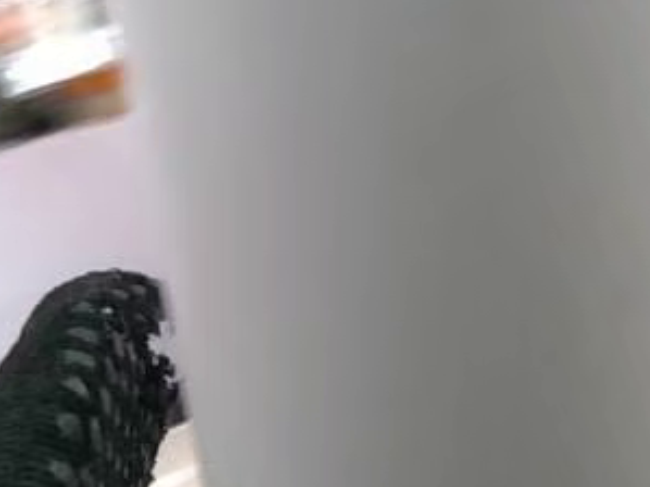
### Does pixel [503, 188] lie beyond 20 millimeters of the camera? True or false?
true

### Pixel [429, 166] and pixel [148, 381]: which of them is farther from the lens?
pixel [148, 381]

### How far is pixel [70, 468] from me, looking through this camera (mm)?
approximately 60 millimeters

### How far does pixel [418, 190] lie from the point of view of this shot (mm)?
approximately 53 millimeters

